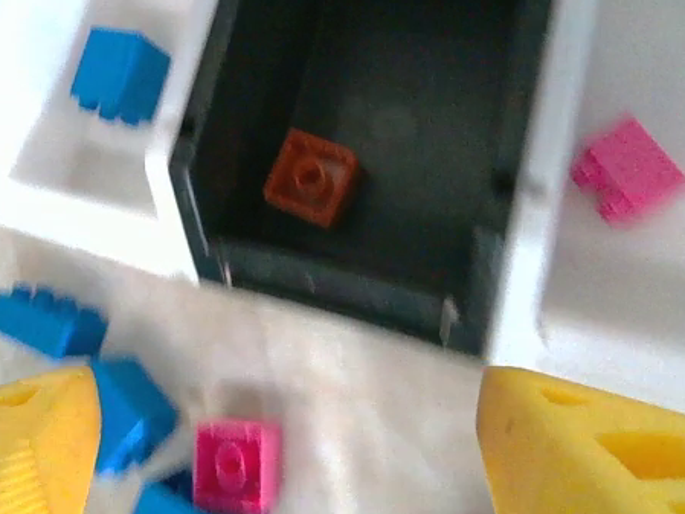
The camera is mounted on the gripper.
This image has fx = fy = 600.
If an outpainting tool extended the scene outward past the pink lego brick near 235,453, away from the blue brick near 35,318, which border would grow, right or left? right
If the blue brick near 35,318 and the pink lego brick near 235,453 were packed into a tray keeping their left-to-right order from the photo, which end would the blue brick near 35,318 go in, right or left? left
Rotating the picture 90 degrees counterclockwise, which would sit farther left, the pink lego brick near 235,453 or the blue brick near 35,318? the blue brick
